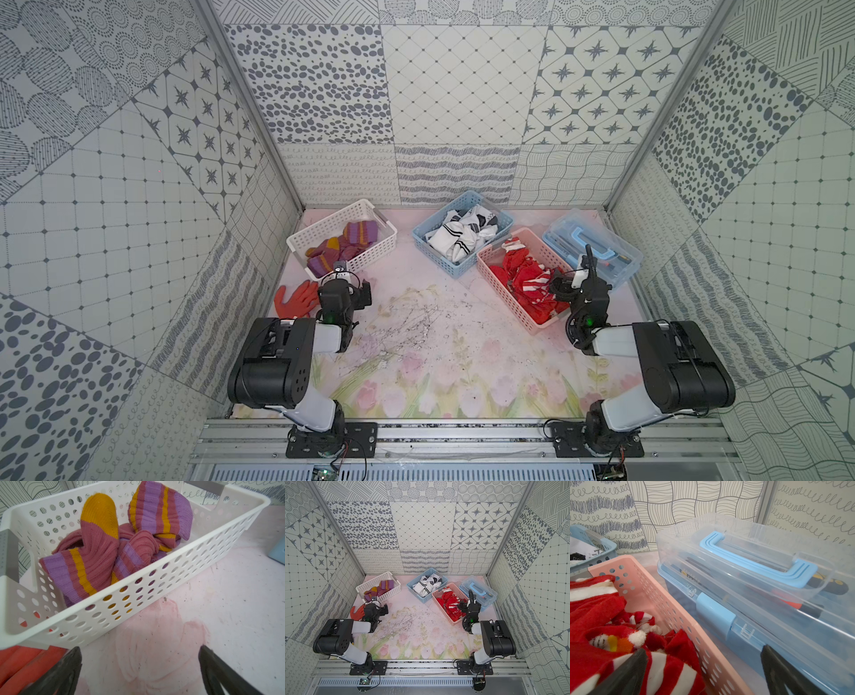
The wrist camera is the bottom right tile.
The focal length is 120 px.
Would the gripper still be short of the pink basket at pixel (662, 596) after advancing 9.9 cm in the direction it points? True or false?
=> false
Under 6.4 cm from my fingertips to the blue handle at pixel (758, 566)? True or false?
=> false
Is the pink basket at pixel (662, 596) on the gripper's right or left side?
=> My answer: left.
